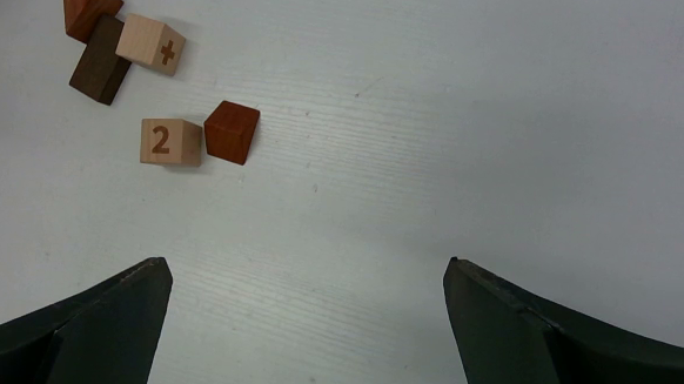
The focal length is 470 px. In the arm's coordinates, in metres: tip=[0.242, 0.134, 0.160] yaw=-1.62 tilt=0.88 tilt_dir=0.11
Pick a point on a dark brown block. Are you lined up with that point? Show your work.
Dark brown block: pixel (230, 126)
Where the gripper would land if lowered straight down: (356, 235)
Offset right in the picture: about -0.080 m
Offset up in the picture: about 0.074 m
Picture right, in the arm's axes = (cos(yaw), sin(yaw)) = (cos(-1.62), sin(-1.62)) = (-0.049, -0.999)
Picture up, in the arm's axes = (-sin(yaw), cos(yaw)) = (0.999, -0.049)
Move = offset right * picture right + offset up * picture up = -0.080 * (-0.049, -0.999) + 0.074 * (0.999, -0.049) = (0.078, 0.076) m
Target = tip + move = (0.242, 0.134) + (0.078, 0.076) = (0.320, 0.210) m
Distance to move = sqrt(0.078^2 + 0.076^2) = 0.109 m
Lined up (within 0.02 m)? 0.109 >= 0.02, so no
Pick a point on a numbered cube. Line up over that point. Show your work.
Numbered cube: pixel (171, 141)
Where the gripper would land if lowered straight down: (356, 235)
Offset right in the picture: about -0.117 m
Offset up in the picture: about 0.063 m
Picture right, in the arm's axes = (cos(yaw), sin(yaw)) = (cos(-1.62), sin(-1.62)) = (-0.049, -0.999)
Picture up, in the arm's axes = (-sin(yaw), cos(yaw)) = (0.999, -0.049)
Move = offset right * picture right + offset up * picture up = -0.117 * (-0.049, -0.999) + 0.063 * (0.999, -0.049) = (0.069, 0.114) m
Target = tip + move = (0.242, 0.134) + (0.069, 0.114) = (0.311, 0.248) m
Distance to move = sqrt(0.069^2 + 0.114^2) = 0.133 m
Lined up to begin with (within 0.02 m)? 0.133 >= 0.02, so no
